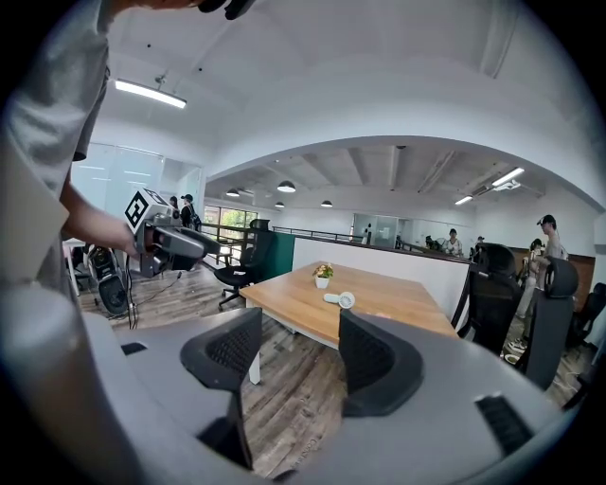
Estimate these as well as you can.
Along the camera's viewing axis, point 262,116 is 2.040m out.
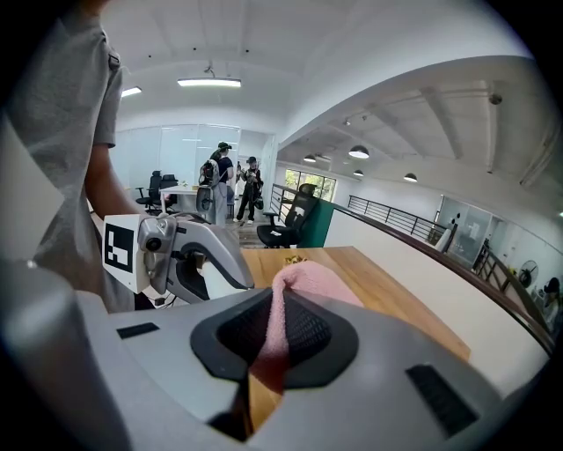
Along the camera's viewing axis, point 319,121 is 1.670m out.
